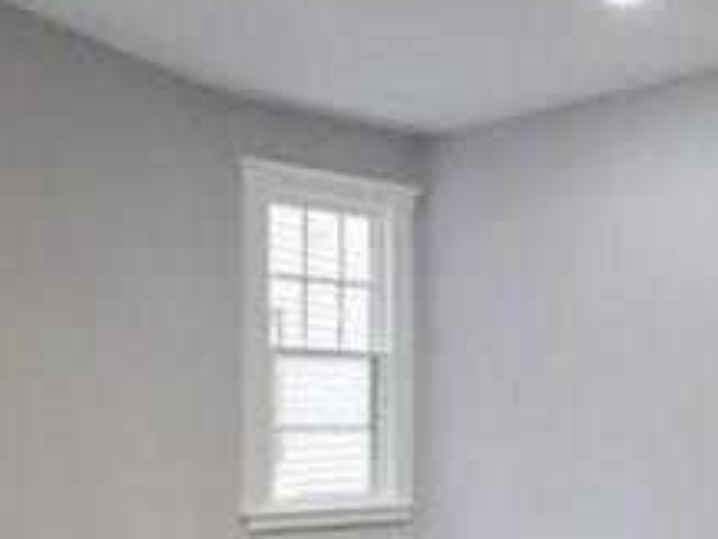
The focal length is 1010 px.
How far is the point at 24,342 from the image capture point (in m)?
3.91

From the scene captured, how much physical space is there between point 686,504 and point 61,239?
3021mm

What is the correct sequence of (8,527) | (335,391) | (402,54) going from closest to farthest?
(8,527), (402,54), (335,391)

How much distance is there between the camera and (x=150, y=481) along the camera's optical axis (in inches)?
175

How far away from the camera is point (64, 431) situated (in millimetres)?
4057

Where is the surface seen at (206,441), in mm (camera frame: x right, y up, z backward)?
(-727, -827, -4749)

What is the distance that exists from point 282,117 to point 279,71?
0.57 meters

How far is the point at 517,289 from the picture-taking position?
5298 millimetres

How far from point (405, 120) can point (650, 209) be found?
140 centimetres

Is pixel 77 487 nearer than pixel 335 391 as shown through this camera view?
Yes

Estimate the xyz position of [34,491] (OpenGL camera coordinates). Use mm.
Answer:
(-1274, -876, -3900)

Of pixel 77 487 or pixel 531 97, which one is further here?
pixel 531 97

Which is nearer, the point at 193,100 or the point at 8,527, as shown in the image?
the point at 8,527

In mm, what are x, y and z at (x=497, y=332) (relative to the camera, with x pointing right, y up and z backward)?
(738, -345, -5348)

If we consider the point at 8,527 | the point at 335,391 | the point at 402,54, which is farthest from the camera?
the point at 335,391

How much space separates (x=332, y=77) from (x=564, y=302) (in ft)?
5.29

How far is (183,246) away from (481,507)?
2099 millimetres

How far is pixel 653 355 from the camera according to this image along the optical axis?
4.78m

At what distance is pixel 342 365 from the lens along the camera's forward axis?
546 cm

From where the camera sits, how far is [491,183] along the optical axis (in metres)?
5.47

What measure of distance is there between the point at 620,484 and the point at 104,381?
8.16 ft

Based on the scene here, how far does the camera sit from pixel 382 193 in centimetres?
559

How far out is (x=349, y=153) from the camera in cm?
548
